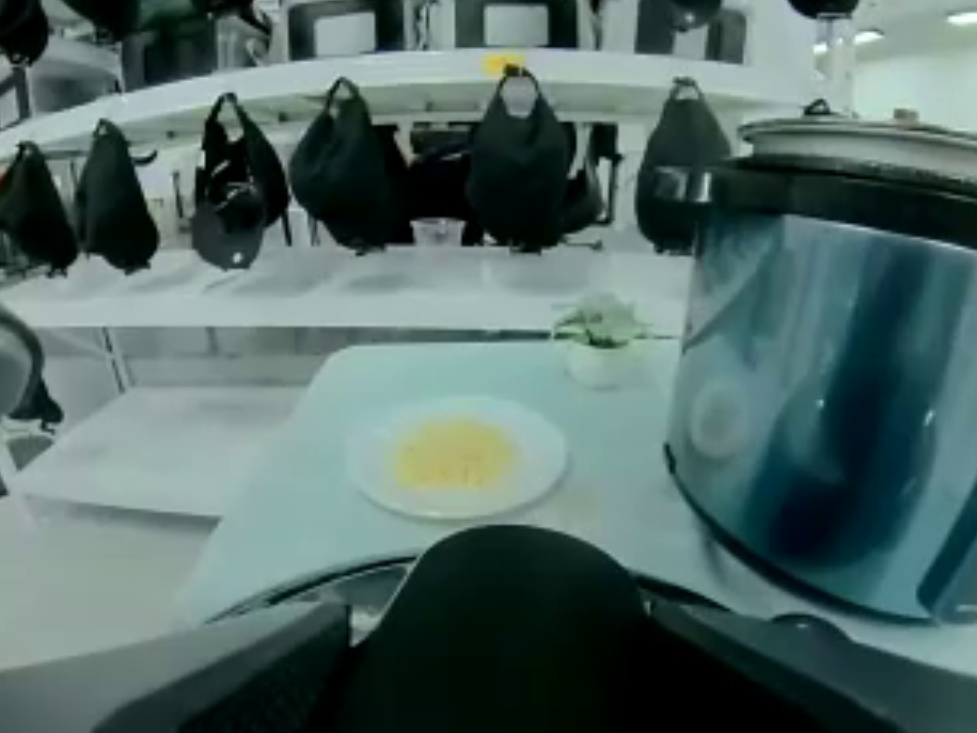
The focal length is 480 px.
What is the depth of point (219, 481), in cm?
109.3
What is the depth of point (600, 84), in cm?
68.7
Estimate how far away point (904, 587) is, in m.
0.161
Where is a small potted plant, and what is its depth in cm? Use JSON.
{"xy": [603, 331], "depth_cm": 42.9}
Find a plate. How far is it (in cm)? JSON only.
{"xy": [446, 456], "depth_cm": 33.5}
